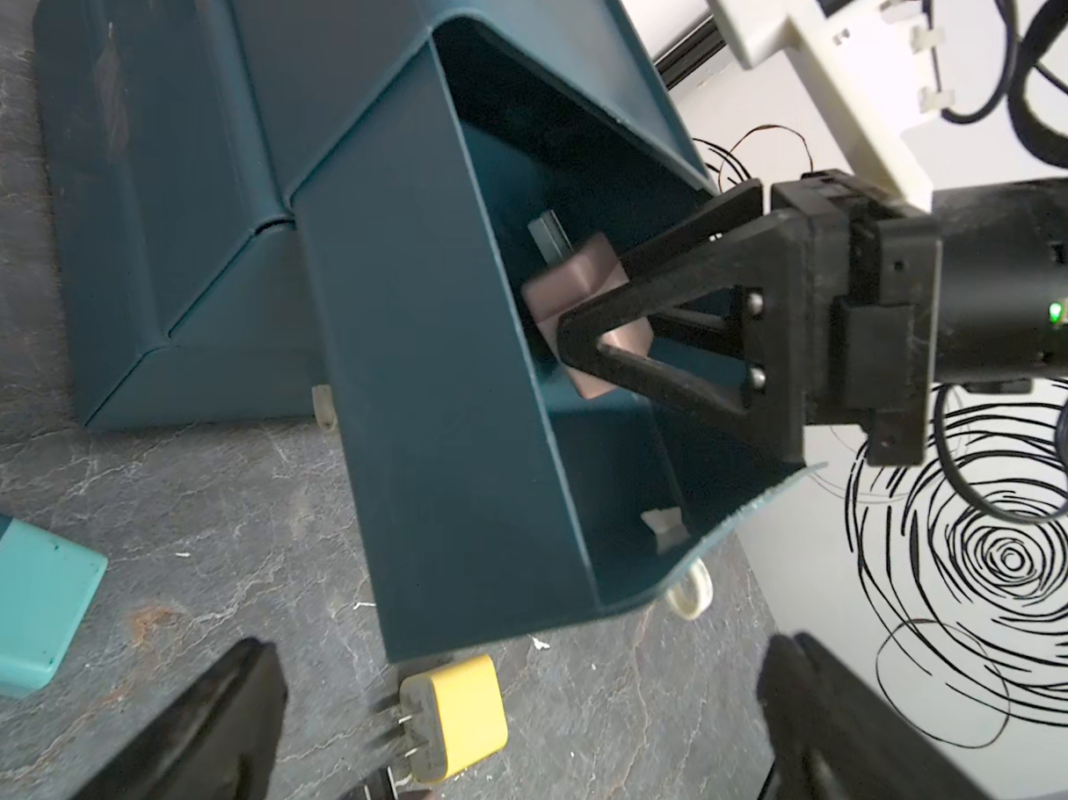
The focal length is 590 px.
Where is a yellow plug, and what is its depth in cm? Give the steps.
Location: (448, 699)
Edges: (404, 731), (502, 708)
Apparent size = sqrt((502 - 404)**2 + (731 - 708)**2) = 101 px
Real size ~ 4.8 cm
Depth = focal length * real size / apparent size = 590 * 4.8 / 101 = 28.0 cm
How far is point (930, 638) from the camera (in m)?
0.643
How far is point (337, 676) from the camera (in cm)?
27.3
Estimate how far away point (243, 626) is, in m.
0.251
